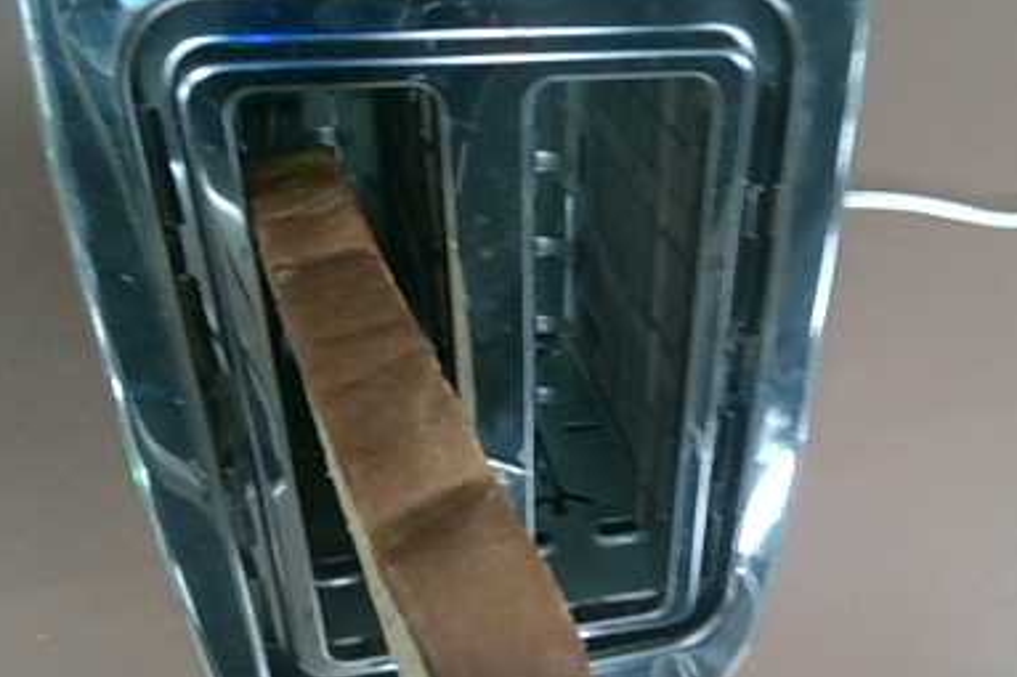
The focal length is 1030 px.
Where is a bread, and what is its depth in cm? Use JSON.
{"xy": [479, 625], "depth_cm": 13.6}
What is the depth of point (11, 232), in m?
0.34
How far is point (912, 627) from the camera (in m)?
0.59
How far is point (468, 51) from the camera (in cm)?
17.6
